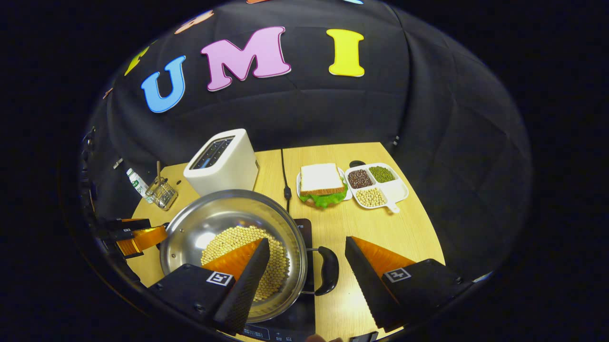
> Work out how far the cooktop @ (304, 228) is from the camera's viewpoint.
The cooktop @ (304, 228) appears at a camera distance of 27.2 cm.
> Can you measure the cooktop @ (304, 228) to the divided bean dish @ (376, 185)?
Measured point to point, the cooktop @ (304, 228) and the divided bean dish @ (376, 185) are 21.4 cm apart.
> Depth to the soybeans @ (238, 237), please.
The distance from the camera to the soybeans @ (238, 237) comes out to 24.8 cm.
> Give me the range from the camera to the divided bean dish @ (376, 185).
The depth of the divided bean dish @ (376, 185) is 35.6 cm.
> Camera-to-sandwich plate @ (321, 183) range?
From the viewpoint of this photo, the sandwich plate @ (321, 183) is 35.2 cm away.
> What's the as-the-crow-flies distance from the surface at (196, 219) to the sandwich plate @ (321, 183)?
The distance separating the surface at (196, 219) and the sandwich plate @ (321, 183) is roughly 28.9 cm.
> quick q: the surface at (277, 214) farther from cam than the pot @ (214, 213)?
No
